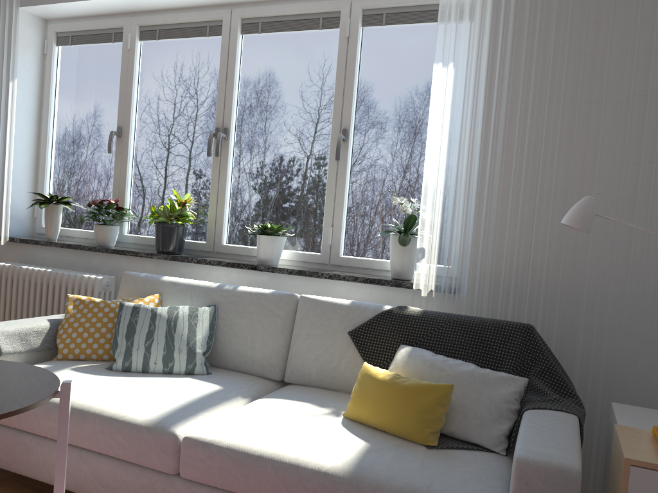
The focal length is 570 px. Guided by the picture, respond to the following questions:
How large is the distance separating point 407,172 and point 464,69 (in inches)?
24.6

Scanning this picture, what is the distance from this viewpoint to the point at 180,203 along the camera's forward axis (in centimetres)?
333

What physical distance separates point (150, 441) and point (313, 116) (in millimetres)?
1989

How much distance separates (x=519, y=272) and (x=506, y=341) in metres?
0.40

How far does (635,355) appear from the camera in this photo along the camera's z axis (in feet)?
7.69

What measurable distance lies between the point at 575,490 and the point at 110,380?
69.1 inches

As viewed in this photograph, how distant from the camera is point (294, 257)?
3234mm

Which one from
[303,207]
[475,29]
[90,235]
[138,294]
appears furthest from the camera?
[90,235]

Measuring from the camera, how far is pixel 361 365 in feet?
7.92

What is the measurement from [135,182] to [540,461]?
3051 mm

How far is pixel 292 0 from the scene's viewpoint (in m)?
3.24

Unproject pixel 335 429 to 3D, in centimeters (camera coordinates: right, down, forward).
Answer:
(2, 60, 197)

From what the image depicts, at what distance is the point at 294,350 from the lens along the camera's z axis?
2.56 meters

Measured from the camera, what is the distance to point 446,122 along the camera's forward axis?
2.63m

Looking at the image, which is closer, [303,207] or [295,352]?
[295,352]

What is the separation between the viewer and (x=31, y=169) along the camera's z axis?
13.0 ft

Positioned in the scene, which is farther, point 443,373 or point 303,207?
point 303,207

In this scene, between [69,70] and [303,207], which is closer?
[303,207]

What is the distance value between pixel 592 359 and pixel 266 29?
247 cm

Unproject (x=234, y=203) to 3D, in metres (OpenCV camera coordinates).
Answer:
(-0.57, -0.32, 3.43)

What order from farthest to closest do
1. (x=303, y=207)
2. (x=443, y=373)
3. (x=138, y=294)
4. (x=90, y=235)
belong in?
(x=90, y=235)
(x=303, y=207)
(x=138, y=294)
(x=443, y=373)

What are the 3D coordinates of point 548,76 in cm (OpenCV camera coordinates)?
(94, -77, 244)

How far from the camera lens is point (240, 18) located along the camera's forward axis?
11.1ft
